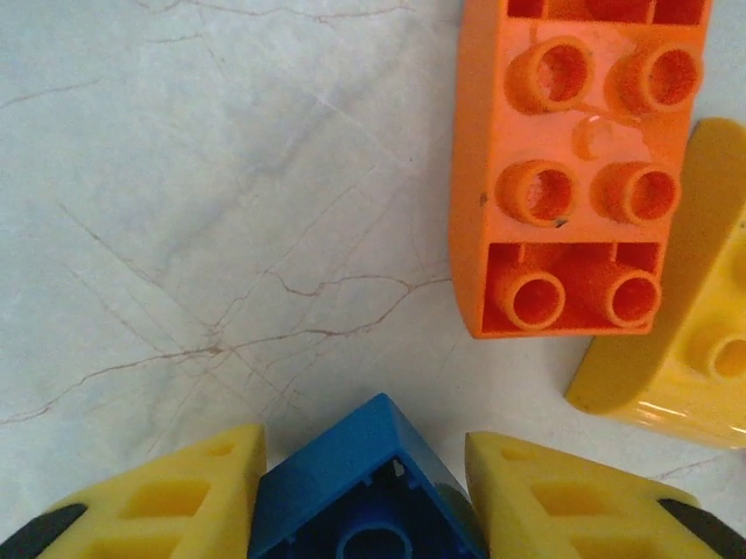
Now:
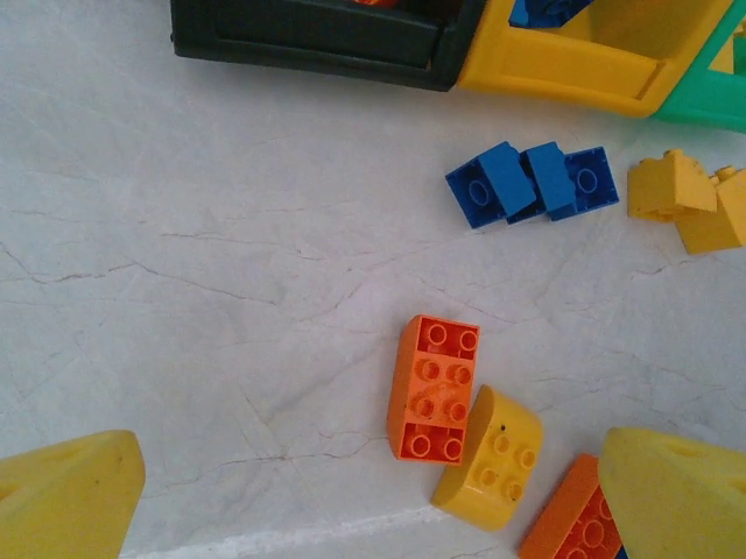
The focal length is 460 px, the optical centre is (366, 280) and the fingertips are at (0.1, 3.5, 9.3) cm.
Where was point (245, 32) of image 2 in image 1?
out of view
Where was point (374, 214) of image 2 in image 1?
out of view
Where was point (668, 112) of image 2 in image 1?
out of view
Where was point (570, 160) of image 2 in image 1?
out of view
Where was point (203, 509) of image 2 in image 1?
[82, 457]
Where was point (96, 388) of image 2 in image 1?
out of view
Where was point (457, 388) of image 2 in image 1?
[646, 121]
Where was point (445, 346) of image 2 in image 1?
out of view
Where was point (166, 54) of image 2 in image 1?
out of view
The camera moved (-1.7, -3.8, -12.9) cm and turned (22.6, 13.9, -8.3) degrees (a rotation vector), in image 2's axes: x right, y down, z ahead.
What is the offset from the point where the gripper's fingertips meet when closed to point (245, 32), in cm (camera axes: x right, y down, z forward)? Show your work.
Match in image 1: out of view, so can't triangulate
Depth ≈ 17.4 cm
Right of the camera ≈ -4.6 cm
Down from the camera ≈ -9.6 cm
From the fingertips = (right, down, depth) - fingertips = (-4.6, -9.6, 17.4) - (0.1, 3.5, 9.3) = (-4.7, -13.1, 8.1) cm
If I closed now, would that point be between the fingertips? no
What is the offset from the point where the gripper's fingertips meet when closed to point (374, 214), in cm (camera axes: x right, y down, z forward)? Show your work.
Match in image 1: out of view, so can't triangulate
Depth ≈ 22.2 cm
Right of the camera = (x - centre x) · depth / focal length = (374 - 366) · 22.2 / 460 = 0.4 cm
Down from the camera = (y - centre y) · depth / focal length = (214 - 280) · 22.2 / 460 = -3.2 cm
From the fingertips = (right, down, depth) - fingertips = (0.4, -3.2, 22.2) - (0.1, 3.5, 9.3) = (0.3, -6.7, 12.9) cm
If I closed now, would that point be between the fingertips? no
